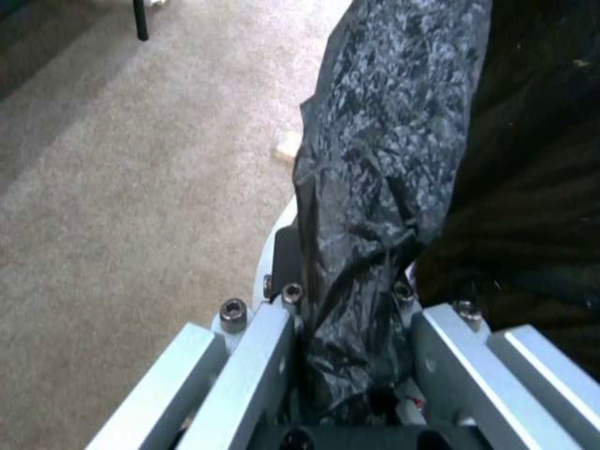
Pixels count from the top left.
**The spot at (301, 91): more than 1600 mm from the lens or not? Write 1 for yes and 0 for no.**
0

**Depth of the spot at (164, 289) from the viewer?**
About 48.3 cm

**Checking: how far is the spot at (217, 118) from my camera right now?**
About 69.6 cm

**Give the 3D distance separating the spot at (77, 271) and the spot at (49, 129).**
About 25.7 cm

